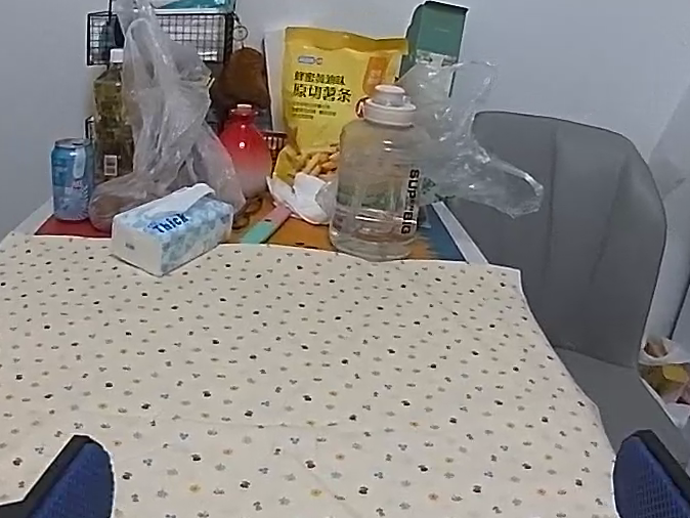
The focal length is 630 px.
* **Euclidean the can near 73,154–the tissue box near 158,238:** 0.235 m.
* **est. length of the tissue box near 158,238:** 0.165 m.
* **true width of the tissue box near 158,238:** 0.083 m.
